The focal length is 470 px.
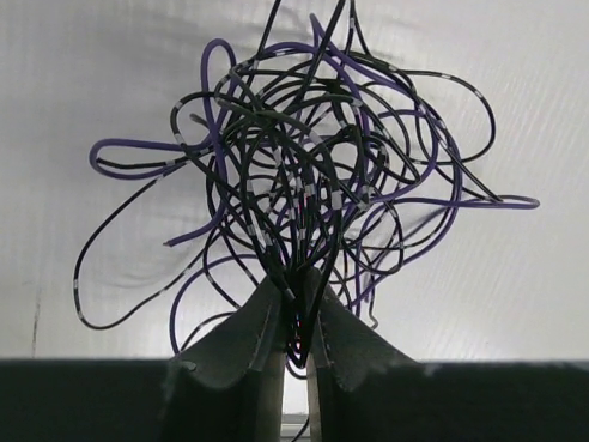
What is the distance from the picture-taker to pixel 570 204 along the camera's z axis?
0.234 metres

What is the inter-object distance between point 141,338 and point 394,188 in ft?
0.431

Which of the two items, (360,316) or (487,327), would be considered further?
(487,327)

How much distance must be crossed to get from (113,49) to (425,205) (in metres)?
0.145

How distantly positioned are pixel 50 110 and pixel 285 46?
8.8 cm

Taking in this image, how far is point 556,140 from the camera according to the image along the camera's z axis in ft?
0.711

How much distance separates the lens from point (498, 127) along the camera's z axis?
0.679 ft

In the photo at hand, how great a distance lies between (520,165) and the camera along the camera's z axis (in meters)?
0.218

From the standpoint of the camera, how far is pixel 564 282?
25.5 centimetres

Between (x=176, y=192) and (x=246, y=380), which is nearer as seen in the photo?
(x=246, y=380)

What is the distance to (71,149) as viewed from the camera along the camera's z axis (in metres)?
0.171

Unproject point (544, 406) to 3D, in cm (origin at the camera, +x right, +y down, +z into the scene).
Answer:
(1.7, 1.3, 3.1)

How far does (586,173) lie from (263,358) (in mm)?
215

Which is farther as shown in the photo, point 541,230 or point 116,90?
point 541,230

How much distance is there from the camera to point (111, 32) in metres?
0.160

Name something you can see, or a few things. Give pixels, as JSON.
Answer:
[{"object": "cables", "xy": [309, 167]}]

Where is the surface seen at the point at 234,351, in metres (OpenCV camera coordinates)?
(-0.011, 0.022, 0.079)

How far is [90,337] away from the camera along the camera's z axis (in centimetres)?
20.4
